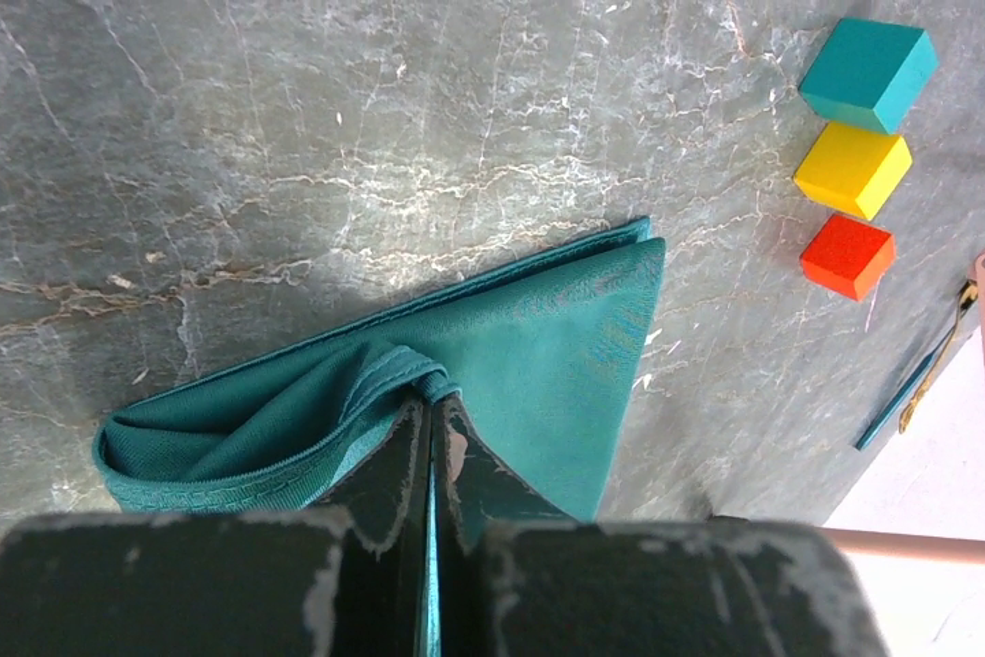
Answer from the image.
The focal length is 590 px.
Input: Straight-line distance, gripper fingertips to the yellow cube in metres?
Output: about 0.182 metres
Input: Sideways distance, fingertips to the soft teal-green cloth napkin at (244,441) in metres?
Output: 0.041 metres left
